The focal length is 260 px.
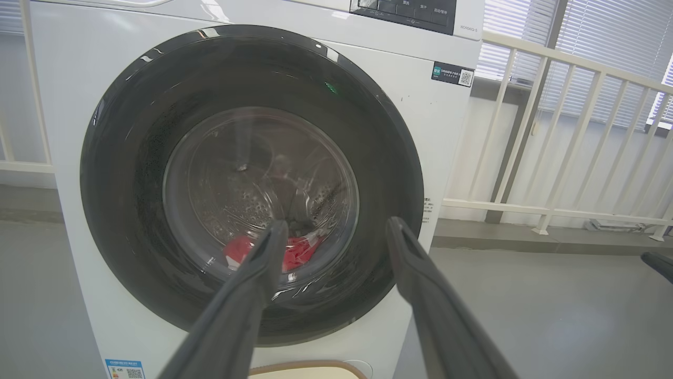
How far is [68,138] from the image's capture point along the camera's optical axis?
12.71 inches

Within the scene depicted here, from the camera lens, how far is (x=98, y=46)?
0.301 m

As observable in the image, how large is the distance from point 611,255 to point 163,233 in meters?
2.098

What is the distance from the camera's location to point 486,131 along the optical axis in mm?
1319

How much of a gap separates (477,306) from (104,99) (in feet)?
3.646

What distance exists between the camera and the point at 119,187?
1.080ft

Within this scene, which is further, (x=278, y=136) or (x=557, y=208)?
(x=557, y=208)

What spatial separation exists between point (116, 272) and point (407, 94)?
49.7 centimetres

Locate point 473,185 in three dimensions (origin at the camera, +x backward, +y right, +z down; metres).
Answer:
(-1.381, 0.746, 0.010)

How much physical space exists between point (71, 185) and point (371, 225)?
0.434 metres

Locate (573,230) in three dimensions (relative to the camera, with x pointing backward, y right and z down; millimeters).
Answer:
(-1520, 1458, 290)

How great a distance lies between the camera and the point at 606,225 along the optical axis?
156.8cm

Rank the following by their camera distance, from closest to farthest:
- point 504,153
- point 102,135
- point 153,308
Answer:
point 102,135, point 153,308, point 504,153

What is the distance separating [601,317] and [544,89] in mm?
1042

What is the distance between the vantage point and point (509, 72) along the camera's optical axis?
1193mm

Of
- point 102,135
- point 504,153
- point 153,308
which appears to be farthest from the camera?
point 504,153

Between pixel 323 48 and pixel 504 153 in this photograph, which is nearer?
pixel 323 48

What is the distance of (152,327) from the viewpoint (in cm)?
42.2

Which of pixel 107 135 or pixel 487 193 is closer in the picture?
pixel 107 135

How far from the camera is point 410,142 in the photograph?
1.128 ft

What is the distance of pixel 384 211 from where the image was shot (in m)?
0.384

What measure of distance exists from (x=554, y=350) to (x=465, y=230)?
69.9cm

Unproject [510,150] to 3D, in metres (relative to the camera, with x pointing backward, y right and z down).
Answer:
(-1.372, 0.948, -0.176)
